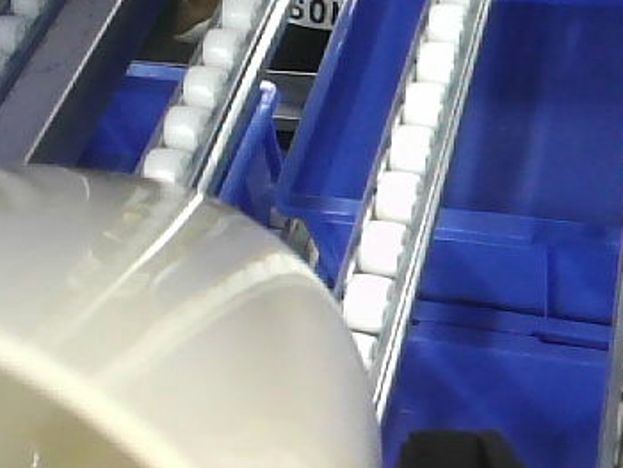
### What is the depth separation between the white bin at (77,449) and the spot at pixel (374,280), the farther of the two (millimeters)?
321mm.

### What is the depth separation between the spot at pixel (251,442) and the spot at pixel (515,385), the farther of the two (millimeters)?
757mm.

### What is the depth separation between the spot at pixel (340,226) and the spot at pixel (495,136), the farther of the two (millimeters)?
170mm.

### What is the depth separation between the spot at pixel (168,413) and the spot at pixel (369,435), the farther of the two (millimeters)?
30mm.

